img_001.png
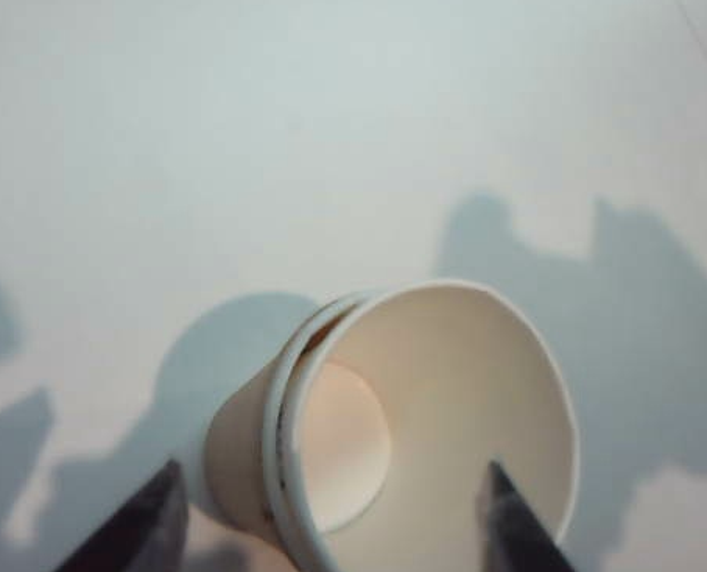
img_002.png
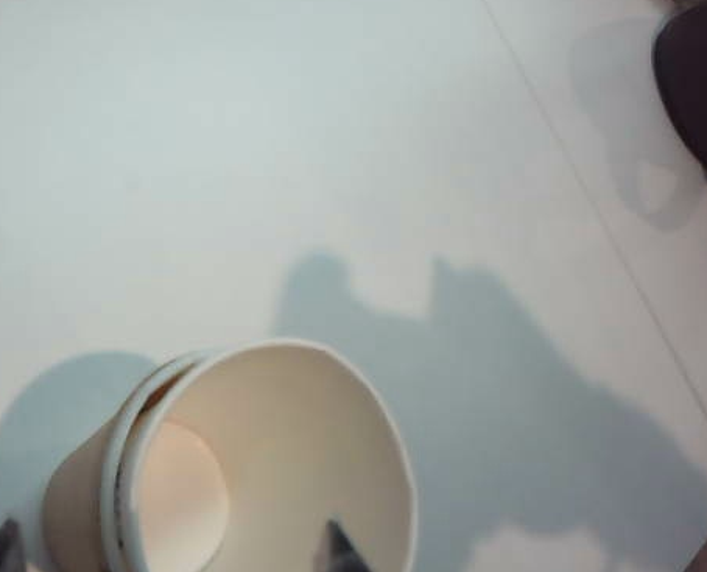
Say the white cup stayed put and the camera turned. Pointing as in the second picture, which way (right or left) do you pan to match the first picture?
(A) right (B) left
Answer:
B
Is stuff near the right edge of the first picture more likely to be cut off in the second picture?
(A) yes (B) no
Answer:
B
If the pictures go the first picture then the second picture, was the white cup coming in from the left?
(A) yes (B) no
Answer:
B
